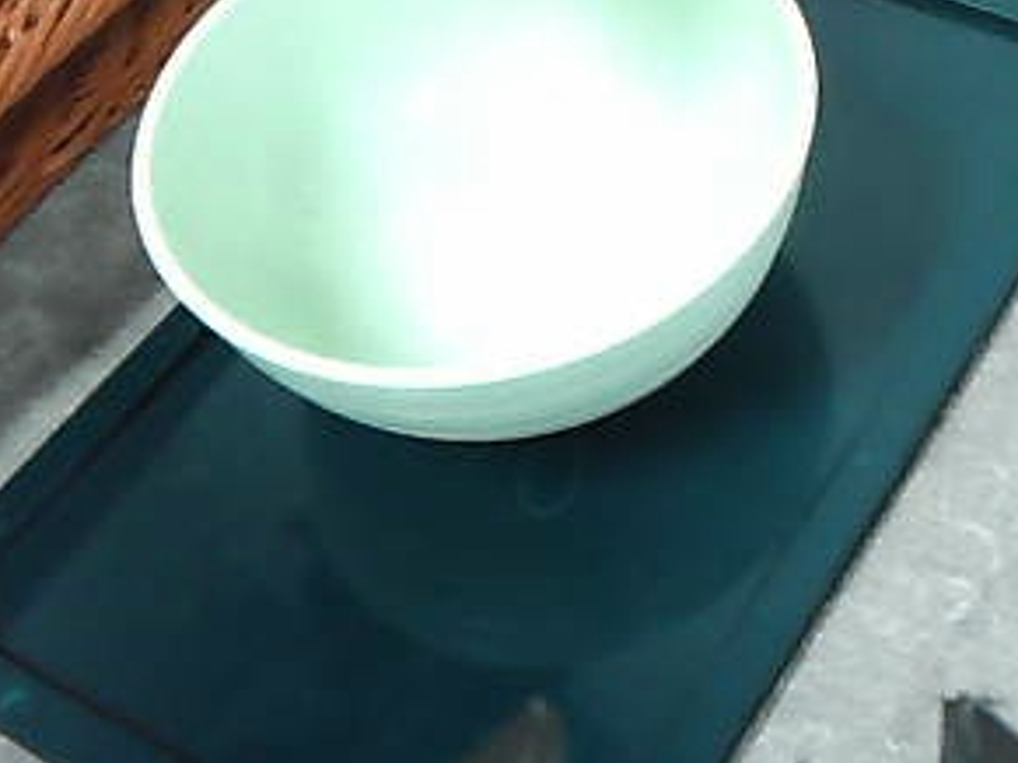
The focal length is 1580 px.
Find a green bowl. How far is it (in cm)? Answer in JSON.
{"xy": [470, 162], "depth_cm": 35.5}
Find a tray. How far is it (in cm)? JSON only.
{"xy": [250, 610], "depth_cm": 31.3}
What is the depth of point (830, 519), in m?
0.312
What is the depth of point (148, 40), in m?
0.385
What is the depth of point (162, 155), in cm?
30.0
